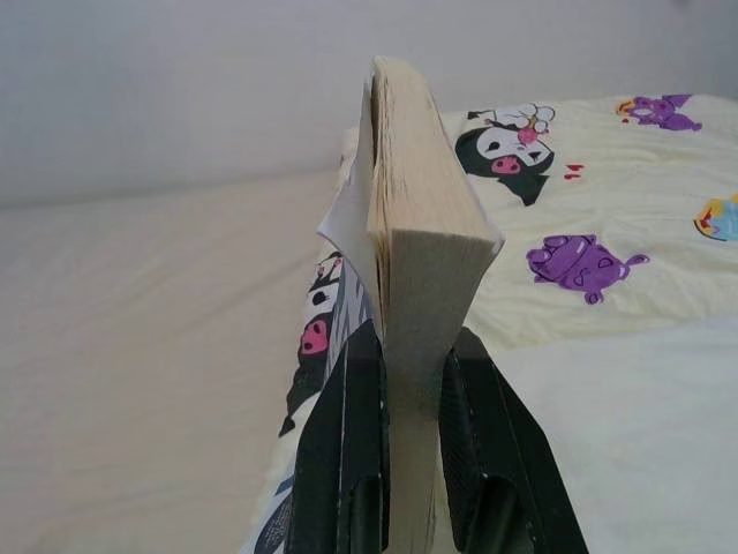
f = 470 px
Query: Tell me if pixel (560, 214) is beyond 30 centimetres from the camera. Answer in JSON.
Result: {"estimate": true}
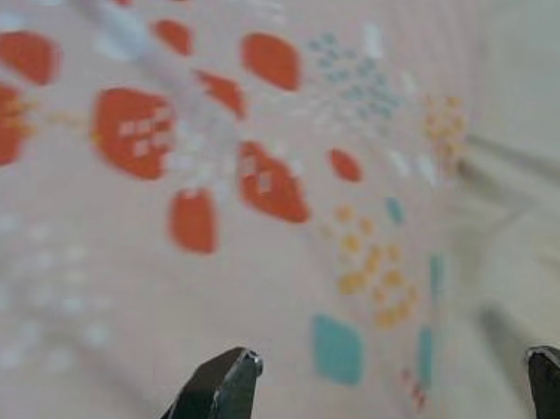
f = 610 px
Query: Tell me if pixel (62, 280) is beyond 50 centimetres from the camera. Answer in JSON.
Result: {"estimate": false}
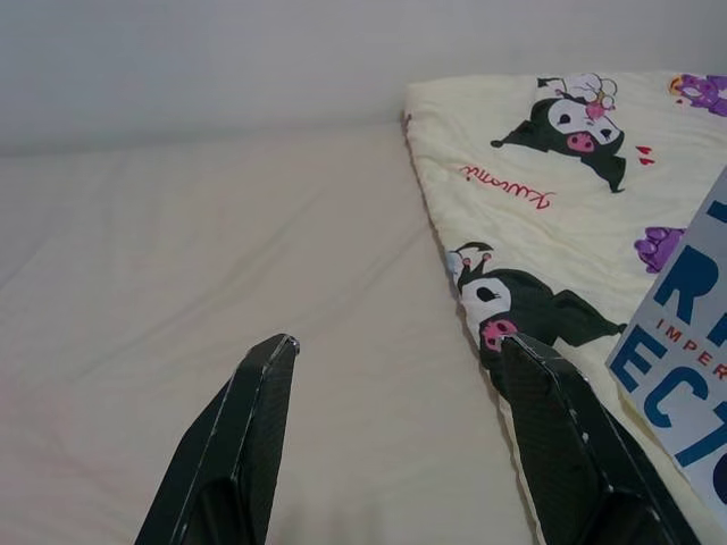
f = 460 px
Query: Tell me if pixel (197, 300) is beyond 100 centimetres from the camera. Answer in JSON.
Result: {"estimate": false}
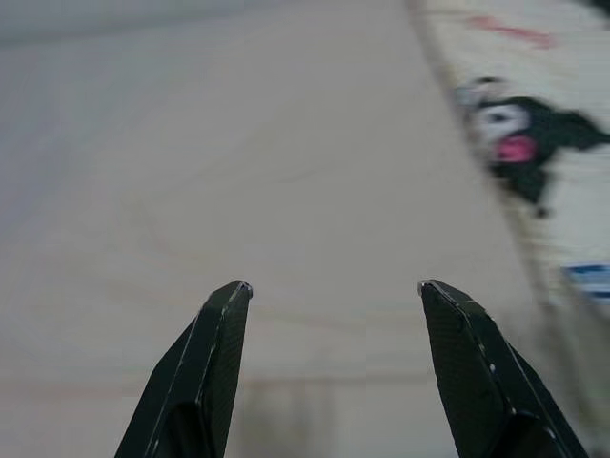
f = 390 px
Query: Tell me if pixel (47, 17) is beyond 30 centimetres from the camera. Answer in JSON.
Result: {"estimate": true}
